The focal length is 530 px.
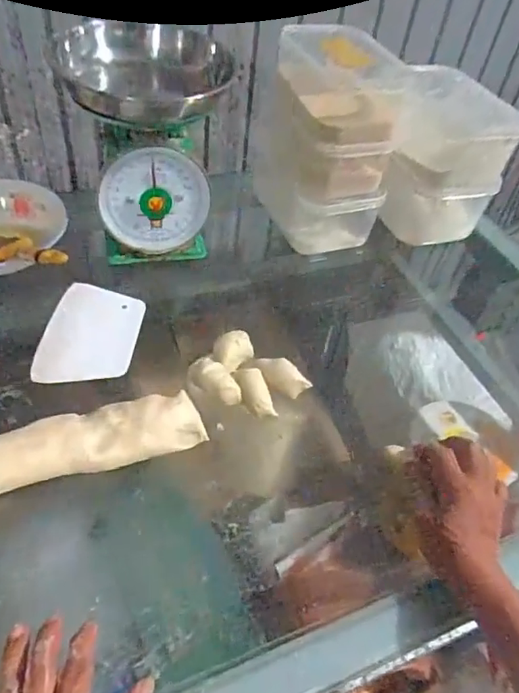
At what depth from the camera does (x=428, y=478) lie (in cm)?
47.3

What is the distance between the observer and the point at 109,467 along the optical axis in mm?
482

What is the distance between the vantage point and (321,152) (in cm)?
65.3

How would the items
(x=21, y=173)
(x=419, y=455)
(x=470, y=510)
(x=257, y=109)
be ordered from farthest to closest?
(x=257, y=109) → (x=21, y=173) → (x=419, y=455) → (x=470, y=510)

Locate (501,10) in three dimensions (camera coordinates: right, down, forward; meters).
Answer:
(0.568, -0.787, 1.238)

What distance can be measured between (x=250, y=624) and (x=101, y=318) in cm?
64.0

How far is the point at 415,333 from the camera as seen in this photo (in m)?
1.116

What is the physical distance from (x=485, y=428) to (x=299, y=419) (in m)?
0.369

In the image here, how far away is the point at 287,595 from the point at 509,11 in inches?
54.52

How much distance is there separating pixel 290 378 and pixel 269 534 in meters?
0.524

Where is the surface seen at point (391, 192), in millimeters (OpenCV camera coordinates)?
(191, -222, 763)

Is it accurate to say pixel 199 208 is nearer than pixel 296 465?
Yes

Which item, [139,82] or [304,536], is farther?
[304,536]

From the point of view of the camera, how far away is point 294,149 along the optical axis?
692 millimetres

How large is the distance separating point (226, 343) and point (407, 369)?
0.624 meters

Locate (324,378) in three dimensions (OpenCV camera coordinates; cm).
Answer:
(15.9, 7.8, 129.1)

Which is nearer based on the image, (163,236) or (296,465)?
(163,236)

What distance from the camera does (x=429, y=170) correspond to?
73.1 cm

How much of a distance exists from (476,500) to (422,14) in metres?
1.112

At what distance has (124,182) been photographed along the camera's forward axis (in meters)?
0.640

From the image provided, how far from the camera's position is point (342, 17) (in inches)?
40.89

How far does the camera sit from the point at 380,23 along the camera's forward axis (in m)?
1.086

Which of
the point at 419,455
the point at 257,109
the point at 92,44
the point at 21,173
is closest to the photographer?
the point at 419,455
